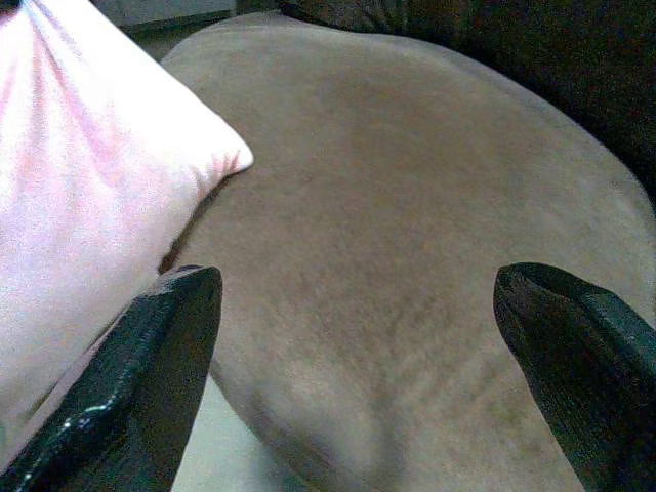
* **seat visible:** yes
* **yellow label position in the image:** not in frame
* **the spot at [199, 338] depth (from camera):** 85mm
